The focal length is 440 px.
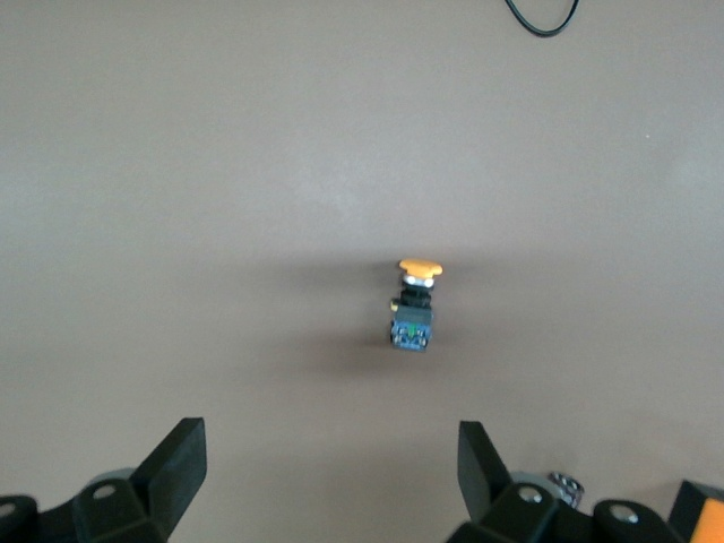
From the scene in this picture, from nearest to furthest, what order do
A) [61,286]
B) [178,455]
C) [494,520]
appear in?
[494,520] < [178,455] < [61,286]

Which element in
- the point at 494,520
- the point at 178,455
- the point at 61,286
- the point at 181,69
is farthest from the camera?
the point at 61,286

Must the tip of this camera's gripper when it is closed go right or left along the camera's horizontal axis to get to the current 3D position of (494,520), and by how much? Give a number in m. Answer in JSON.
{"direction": "right", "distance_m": 0.039}

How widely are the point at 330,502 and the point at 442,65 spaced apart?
1.442 feet

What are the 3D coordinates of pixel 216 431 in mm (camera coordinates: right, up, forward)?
(-150, -160, 440)

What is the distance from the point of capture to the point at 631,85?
1.281ft

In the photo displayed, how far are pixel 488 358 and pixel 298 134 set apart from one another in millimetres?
279

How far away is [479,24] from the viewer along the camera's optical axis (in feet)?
1.269

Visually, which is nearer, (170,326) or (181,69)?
(181,69)

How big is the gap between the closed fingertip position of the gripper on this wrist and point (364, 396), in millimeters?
276

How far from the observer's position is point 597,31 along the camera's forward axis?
38.5cm

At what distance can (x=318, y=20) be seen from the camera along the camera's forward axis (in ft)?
1.278

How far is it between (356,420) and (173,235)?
0.830 ft

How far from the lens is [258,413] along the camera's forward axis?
0.437 metres

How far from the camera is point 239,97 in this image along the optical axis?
0.399 m

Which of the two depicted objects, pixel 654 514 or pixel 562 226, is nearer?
pixel 654 514

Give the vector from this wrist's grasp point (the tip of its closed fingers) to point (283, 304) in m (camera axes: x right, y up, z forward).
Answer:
(-0.068, 0.029, 0.259)

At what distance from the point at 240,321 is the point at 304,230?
110 mm

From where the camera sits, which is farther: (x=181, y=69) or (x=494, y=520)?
(x=181, y=69)

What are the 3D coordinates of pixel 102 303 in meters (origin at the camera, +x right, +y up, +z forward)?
(-0.258, -0.030, 0.426)

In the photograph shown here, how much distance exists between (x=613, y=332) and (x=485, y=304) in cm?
12.7

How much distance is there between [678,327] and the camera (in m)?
0.417

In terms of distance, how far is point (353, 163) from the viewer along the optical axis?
0.405 meters

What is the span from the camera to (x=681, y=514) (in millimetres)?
428

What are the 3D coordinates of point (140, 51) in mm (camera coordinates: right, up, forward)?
(-205, 203, 396)

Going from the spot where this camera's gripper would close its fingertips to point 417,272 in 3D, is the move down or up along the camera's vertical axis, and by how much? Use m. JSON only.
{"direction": "up", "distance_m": 0.061}

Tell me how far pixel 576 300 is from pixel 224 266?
1.108 ft
